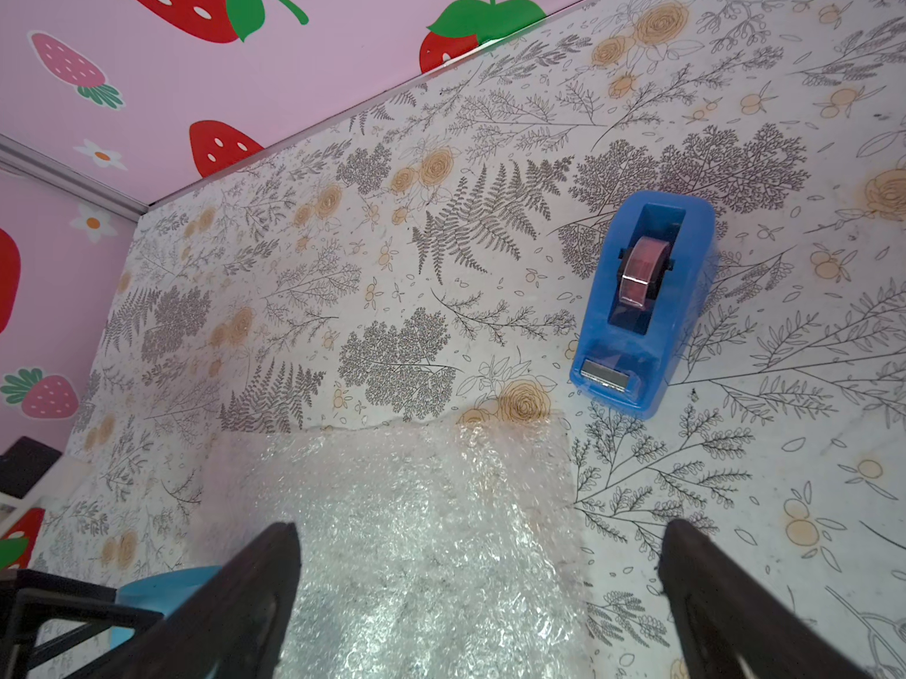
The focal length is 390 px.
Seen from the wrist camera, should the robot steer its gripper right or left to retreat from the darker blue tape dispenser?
Left
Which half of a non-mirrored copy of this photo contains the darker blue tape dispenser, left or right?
Right
